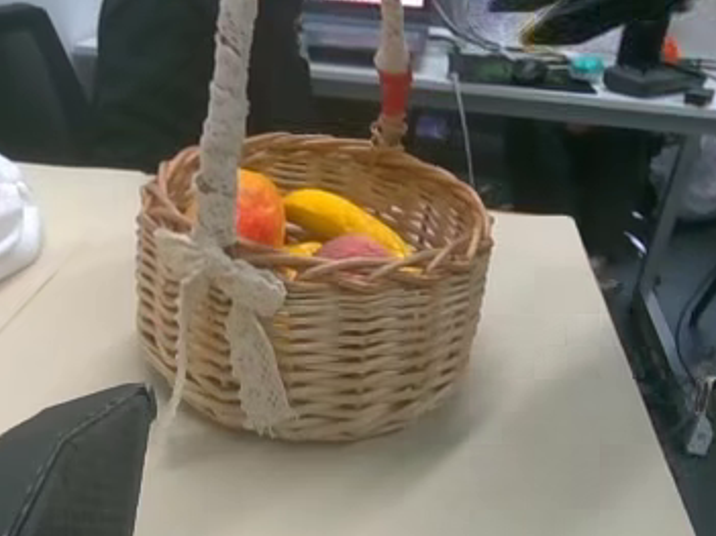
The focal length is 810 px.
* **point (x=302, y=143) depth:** 564 millimeters
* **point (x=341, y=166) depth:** 564 millimeters
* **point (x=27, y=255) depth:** 591 millimeters
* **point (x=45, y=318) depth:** 525 millimeters
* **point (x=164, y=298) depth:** 415 millimeters
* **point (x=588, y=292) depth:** 617 millimeters
